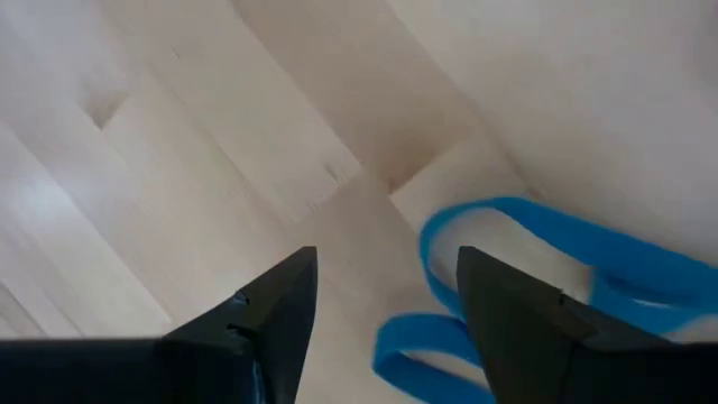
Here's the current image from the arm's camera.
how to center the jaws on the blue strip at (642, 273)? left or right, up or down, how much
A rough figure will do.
9 centimetres right, 1 centimetre down
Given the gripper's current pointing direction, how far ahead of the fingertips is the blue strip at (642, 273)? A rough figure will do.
2 centimetres
